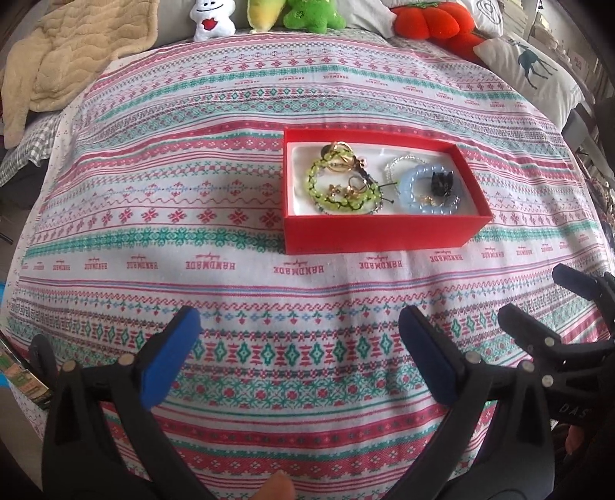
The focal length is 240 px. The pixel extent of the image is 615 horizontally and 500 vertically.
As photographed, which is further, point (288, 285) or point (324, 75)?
point (324, 75)

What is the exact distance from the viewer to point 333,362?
15.7 centimetres

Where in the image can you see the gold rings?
(339, 147)

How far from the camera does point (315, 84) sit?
0.983 feet

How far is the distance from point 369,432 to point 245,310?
13.2 cm

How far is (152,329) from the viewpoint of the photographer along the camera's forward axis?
15.6cm

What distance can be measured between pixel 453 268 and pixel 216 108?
0.32 m

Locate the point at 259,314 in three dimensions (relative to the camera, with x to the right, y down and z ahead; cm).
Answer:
(-2.8, 5.3, 16.8)

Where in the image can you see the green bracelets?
(323, 177)

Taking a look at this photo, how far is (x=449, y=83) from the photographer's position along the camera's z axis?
1.058 ft

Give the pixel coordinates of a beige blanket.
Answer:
(65, 58)

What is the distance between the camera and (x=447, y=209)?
0.568ft

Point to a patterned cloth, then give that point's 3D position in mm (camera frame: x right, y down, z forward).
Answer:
[192, 215], at (-95, -25, 198)

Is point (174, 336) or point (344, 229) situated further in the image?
point (344, 229)

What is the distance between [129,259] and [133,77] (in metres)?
0.43

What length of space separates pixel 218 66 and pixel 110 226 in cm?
32.7

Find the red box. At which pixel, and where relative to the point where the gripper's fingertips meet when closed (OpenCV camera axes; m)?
(384, 230), offset (0.064, -0.044, 0.035)

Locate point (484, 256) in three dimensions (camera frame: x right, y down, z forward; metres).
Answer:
(0.196, 0.014, 0.193)

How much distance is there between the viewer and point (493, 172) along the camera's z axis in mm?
240

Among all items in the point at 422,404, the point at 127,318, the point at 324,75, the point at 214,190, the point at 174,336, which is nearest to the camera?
the point at 174,336

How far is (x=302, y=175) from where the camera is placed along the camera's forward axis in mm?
184

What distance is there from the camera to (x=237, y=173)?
22.0cm
